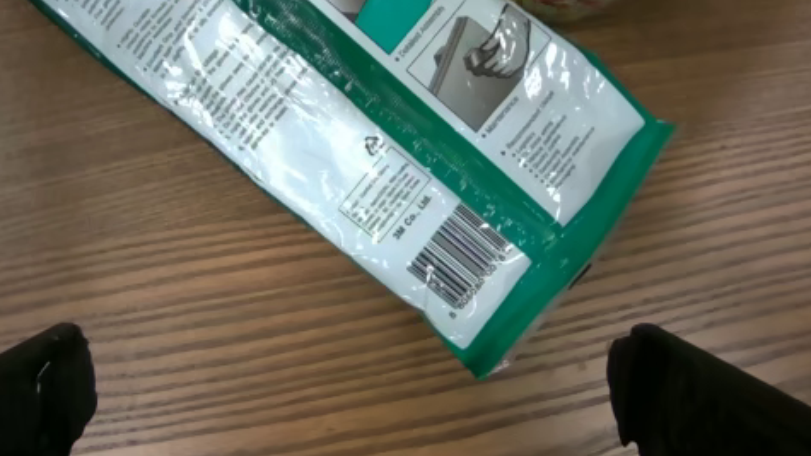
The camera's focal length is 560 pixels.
<question>In 3D, how far are the fingertips from the barcode seen at column 455, row 263, in cm? A rough figure will do. Tell me briefly.</question>
<answer>About 14 cm.</answer>
<question>Estimate how far the green packet seen at column 444, row 135 sits to the left or right of the gripper tips. I need it in cm. A rough figure will do. Tell me briefly.</question>
<answer>Approximately 3 cm right.</answer>
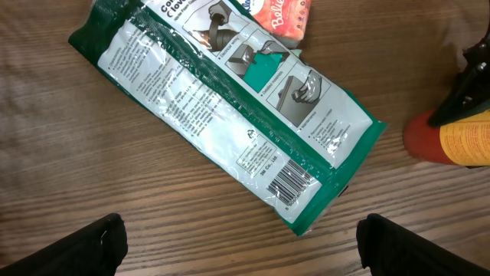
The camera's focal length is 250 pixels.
<question>In 3D, how far are the fingertips from the yellow label seen at column 465, row 134, in cm? A rough figure will do. Tell me briefly.</question>
<answer>About 25 cm.</answer>
<question>Estimate how far the barcode seen at column 292, row 181 sits to the left or right of the gripper tips. I need it in cm. A rough figure will do. Tell me briefly.</question>
<answer>Approximately 4 cm right.</answer>
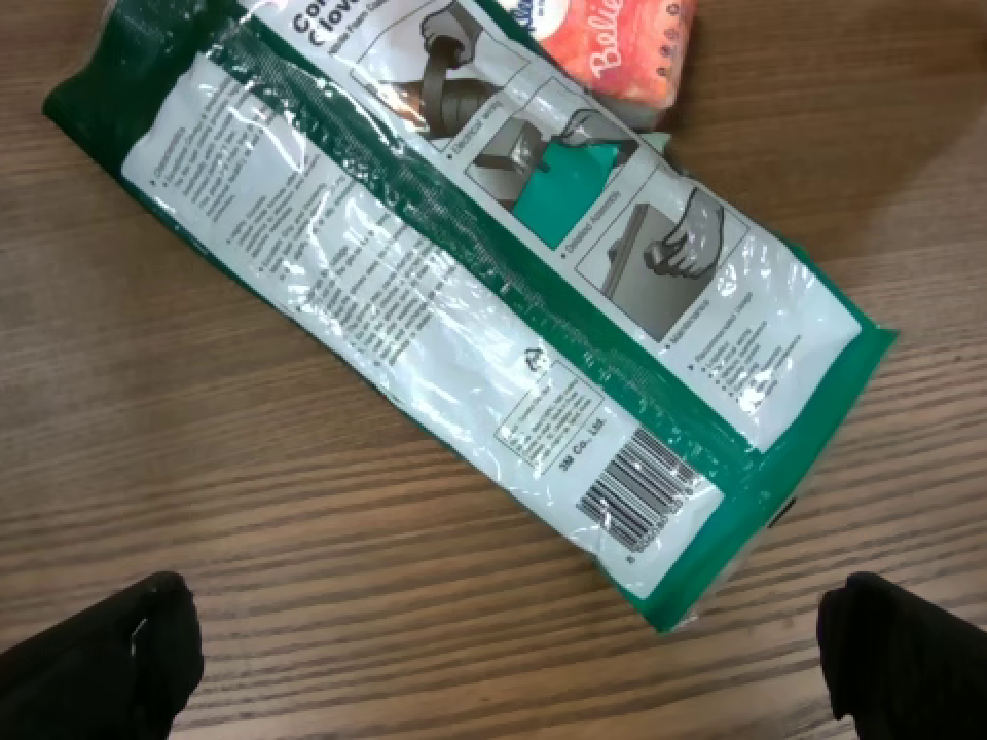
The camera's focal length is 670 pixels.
<question>In 3D, how far are the fingertips from the barcode seen at column 644, row 486, in cm? A rough figure will do. Tell me briefly.</question>
<answer>About 14 cm.</answer>
<question>Estimate how far the package seen at column 622, row 346 sits to the left or right of the gripper tips. I need it in cm. A rough figure will do. Tell me briefly.</question>
<answer>Approximately 3 cm right.</answer>
